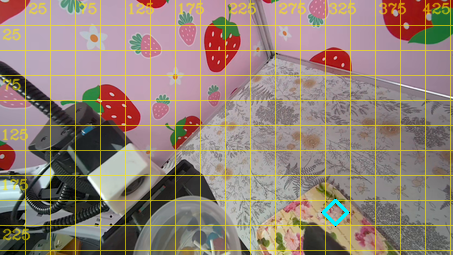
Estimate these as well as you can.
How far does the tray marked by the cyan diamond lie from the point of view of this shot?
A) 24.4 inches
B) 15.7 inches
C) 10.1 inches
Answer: B)
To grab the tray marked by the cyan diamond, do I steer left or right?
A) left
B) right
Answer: B)
